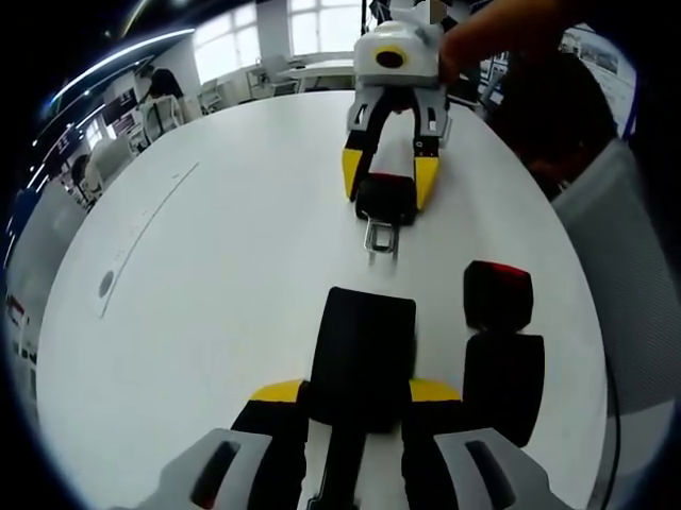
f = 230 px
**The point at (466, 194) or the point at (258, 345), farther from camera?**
the point at (466, 194)

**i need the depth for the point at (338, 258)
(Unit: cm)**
17.3 cm

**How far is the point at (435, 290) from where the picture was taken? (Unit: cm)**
15.6 cm

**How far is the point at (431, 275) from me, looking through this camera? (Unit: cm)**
16.3 cm

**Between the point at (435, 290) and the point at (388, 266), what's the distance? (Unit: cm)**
4.0 cm

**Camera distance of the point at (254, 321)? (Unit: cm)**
14.7 cm

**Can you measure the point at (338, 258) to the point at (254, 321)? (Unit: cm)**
7.9 cm

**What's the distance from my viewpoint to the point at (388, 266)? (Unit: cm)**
16.9 cm

